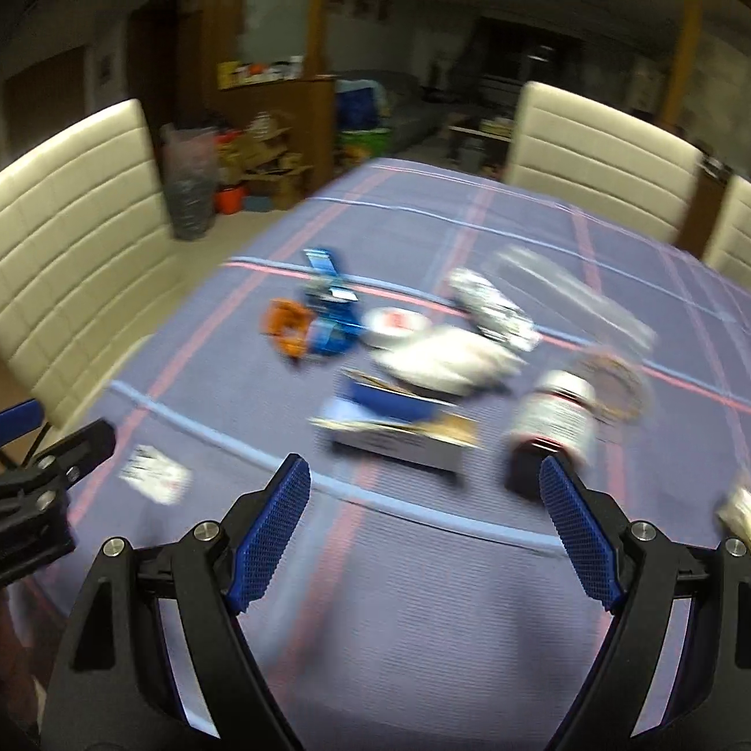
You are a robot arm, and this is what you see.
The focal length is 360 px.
(1) To grasp the white lid near (388, 327), what opening width is needed?
Options: 8.1 cm | 4.3 cm | 15.2 cm | 2.3 cm
Solution: 4.3 cm
(2) Depth-wise, which is further back, the white lid near (388, 327) or the white card near (160, 478)?
Options: the white card | the white lid
Solution: the white lid
